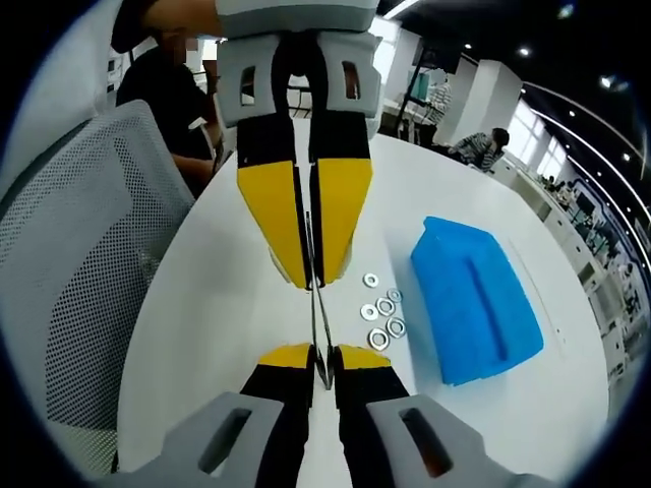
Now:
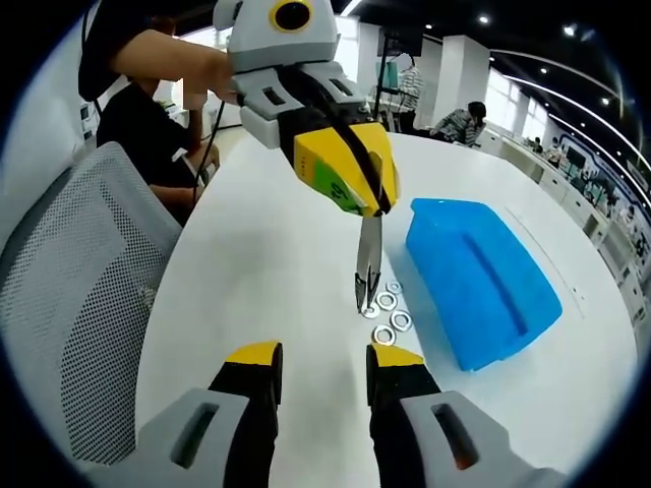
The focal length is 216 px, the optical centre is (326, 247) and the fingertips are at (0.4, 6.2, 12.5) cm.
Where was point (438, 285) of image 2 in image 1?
[435, 301]
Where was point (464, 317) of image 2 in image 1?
[455, 335]
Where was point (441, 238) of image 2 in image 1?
[446, 257]
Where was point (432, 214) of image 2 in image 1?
[441, 233]
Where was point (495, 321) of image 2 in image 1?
[481, 344]
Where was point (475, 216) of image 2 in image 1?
[479, 243]
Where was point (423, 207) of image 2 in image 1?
[434, 226]
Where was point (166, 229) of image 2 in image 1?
[178, 197]
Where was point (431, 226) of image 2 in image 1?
[438, 244]
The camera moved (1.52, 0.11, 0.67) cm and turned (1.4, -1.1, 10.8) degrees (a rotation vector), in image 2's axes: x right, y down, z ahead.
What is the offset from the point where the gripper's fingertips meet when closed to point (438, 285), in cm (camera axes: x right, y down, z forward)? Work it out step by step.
Match in image 1: (435, 301)
Lens distortion: too large to triangulate
Depth ≈ 16.9 cm
Right of the camera ≈ 9.8 cm
Down from the camera ≈ 3.3 cm
From the fingertips = (right, down, depth) - fingertips = (9.8, 3.3, 16.9) - (0.4, 6.2, 12.5) = (9.4, -2.9, 4.4) cm
Between the fingers? no
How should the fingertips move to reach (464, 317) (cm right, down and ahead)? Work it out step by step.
Match in image 1: (455, 335)
Lens distortion: too large to triangulate
Depth ≈ 13.3 cm
Right of the camera ≈ 10.4 cm
Down from the camera ≈ 5.3 cm
From the fingertips = (right, down, depth) - fingertips = (10.4, 5.3, 13.3) - (0.4, 6.2, 12.5) = (10.0, -0.9, 0.8) cm
Between the fingers? no
